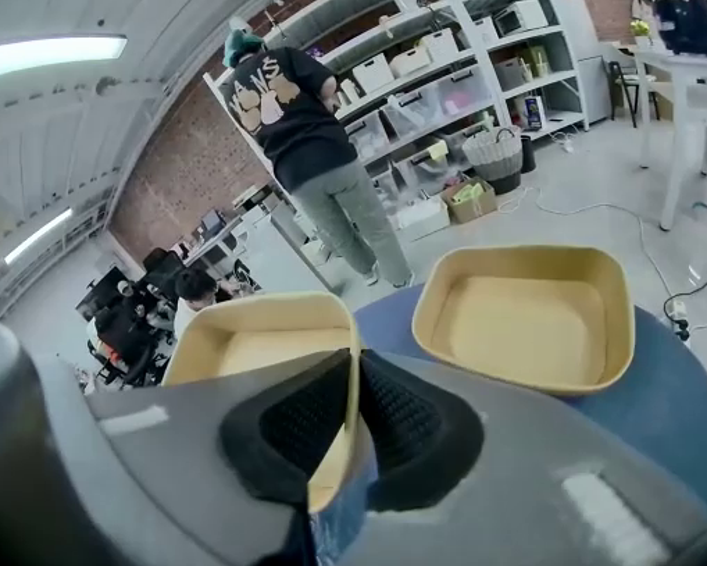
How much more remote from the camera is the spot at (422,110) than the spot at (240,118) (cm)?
approximately 49.5 cm
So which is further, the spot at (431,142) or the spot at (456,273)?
the spot at (431,142)
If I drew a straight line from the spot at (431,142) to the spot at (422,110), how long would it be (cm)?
approximately 36.0 cm
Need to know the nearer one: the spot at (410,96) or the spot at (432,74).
the spot at (410,96)
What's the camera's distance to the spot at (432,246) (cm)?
approximately 131.2 cm
